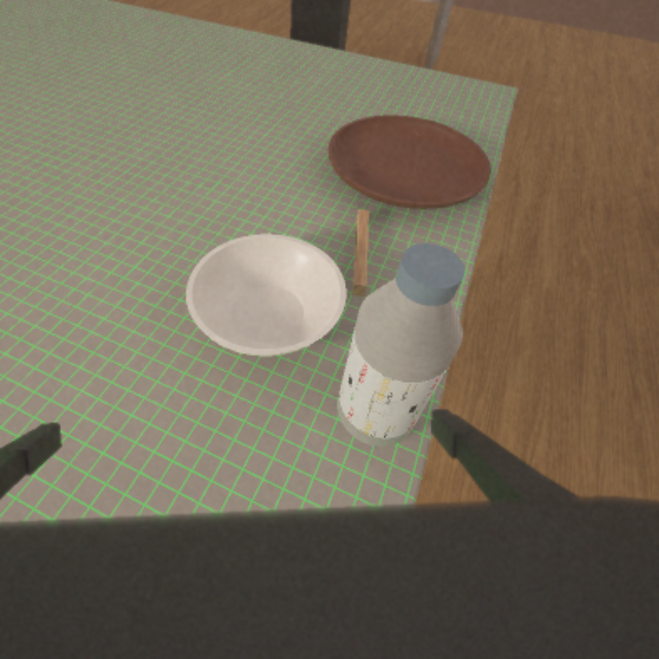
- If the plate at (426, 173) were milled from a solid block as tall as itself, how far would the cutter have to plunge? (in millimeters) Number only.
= 17
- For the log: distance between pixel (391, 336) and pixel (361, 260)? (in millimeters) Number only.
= 189
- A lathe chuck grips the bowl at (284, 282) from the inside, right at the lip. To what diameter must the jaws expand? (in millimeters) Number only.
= 118
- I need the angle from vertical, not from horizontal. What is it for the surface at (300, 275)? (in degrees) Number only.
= 45
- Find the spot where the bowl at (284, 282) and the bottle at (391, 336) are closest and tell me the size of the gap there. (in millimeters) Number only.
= 27
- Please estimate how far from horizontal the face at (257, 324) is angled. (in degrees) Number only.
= 0
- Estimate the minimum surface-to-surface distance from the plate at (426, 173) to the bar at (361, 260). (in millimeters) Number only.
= 19
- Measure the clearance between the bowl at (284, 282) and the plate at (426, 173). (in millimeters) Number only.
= 120
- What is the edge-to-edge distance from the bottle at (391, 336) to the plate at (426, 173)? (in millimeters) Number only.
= 198
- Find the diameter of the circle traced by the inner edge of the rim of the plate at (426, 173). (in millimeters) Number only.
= 182
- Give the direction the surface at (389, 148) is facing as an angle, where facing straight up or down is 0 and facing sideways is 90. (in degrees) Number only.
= 0
